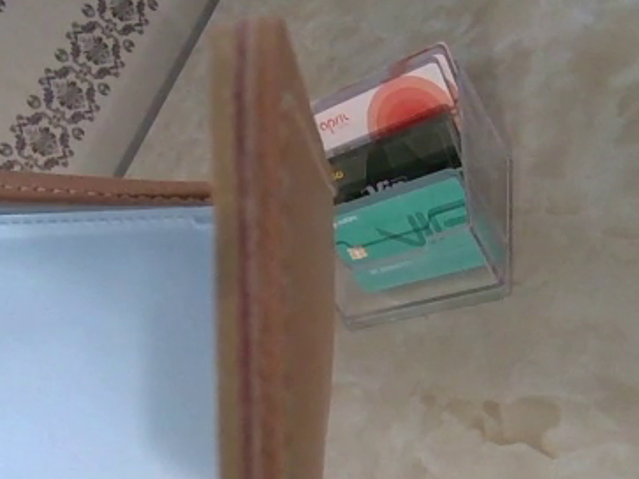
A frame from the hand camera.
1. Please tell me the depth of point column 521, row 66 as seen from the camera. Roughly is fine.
45 cm, roughly.
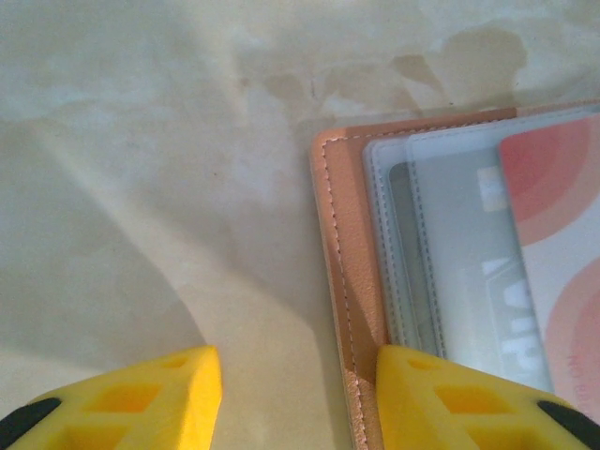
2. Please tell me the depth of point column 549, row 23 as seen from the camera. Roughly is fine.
11 cm, roughly.
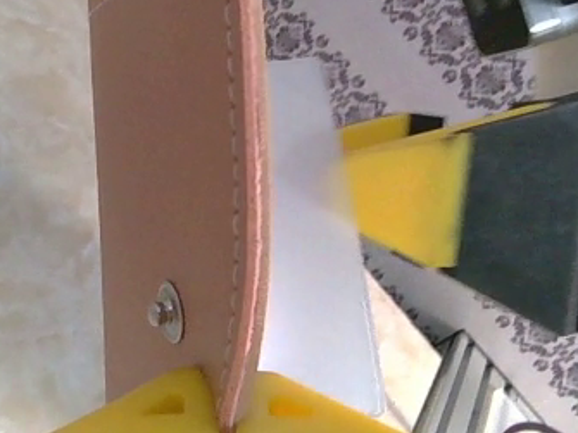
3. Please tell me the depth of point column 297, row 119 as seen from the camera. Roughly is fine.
17 cm, roughly.
